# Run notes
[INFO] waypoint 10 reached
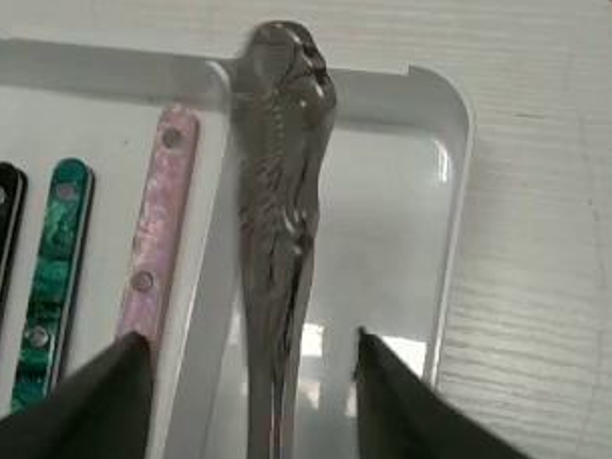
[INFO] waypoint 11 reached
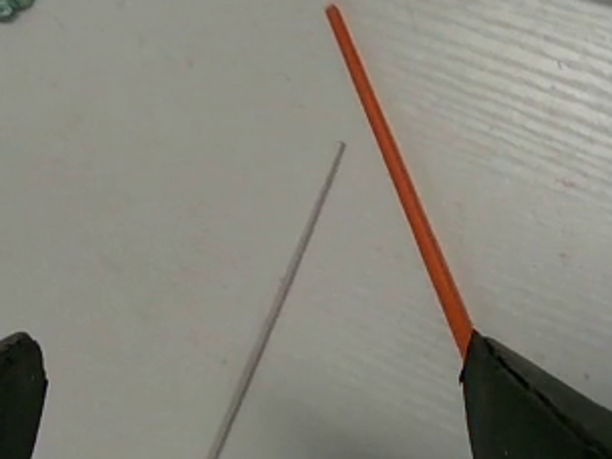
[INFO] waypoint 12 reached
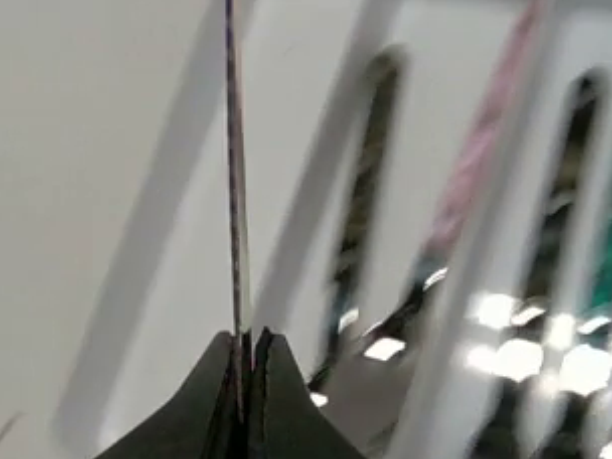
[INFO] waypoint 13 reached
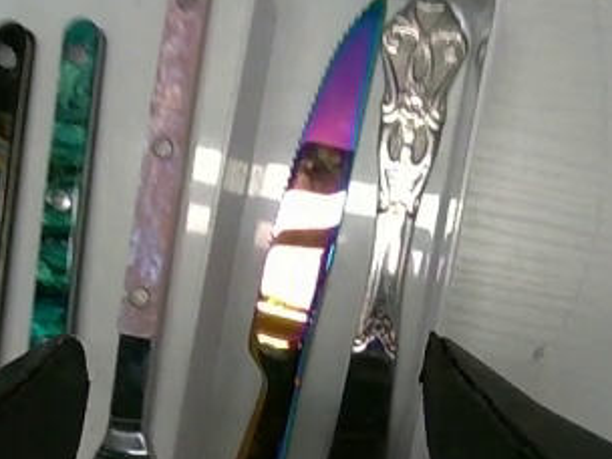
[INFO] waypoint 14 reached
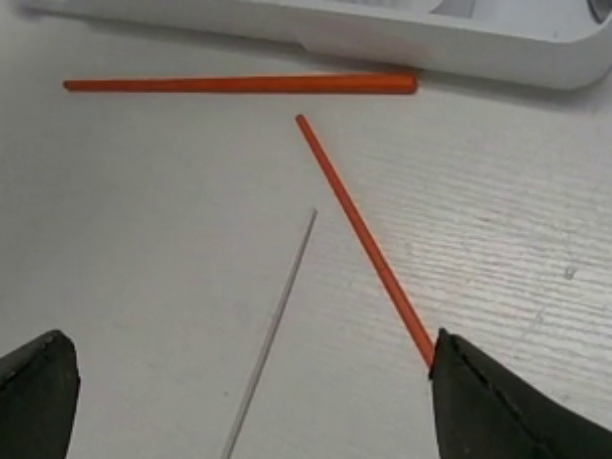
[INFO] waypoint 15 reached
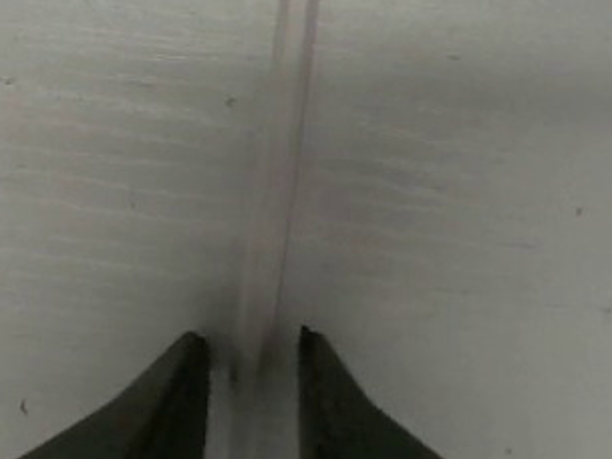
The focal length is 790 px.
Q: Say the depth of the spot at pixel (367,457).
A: around 8.7cm
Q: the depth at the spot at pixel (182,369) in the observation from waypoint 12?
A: around 37.9cm
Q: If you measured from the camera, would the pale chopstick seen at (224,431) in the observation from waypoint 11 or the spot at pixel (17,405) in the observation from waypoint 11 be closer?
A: the spot at pixel (17,405) in the observation from waypoint 11
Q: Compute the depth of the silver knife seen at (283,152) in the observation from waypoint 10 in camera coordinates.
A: around 11.3cm
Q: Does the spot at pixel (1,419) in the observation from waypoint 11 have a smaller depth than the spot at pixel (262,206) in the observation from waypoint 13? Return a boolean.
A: true
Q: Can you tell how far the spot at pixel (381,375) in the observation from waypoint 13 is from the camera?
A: around 24.1cm
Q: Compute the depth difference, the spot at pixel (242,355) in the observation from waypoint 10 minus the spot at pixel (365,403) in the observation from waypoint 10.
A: around 9.9cm
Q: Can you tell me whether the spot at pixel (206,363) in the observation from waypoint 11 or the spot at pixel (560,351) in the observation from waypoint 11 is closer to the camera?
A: the spot at pixel (560,351) in the observation from waypoint 11
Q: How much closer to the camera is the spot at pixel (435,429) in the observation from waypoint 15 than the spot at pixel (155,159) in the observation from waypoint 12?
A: 26.6cm
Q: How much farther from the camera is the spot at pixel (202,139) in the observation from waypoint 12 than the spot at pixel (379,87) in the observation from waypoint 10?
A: 18.7cm
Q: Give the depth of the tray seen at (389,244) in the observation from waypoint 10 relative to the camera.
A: around 23.8cm
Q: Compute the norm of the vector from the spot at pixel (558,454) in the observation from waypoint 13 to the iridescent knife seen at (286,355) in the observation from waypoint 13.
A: around 15.7cm
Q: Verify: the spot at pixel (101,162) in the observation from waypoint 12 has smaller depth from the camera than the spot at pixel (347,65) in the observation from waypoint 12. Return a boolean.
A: false
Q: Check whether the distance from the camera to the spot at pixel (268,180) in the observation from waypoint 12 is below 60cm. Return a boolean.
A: true
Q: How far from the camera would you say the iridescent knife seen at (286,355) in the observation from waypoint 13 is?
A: around 24.1cm
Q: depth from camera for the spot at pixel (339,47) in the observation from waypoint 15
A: around 13.4cm
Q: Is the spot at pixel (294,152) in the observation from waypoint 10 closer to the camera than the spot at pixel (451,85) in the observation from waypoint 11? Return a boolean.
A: true
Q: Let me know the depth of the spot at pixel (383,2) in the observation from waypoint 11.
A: around 26.4cm
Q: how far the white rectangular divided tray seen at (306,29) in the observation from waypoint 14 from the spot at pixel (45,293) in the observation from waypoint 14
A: around 18.0cm
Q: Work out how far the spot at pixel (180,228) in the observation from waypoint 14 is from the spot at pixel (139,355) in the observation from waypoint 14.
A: around 6.2cm
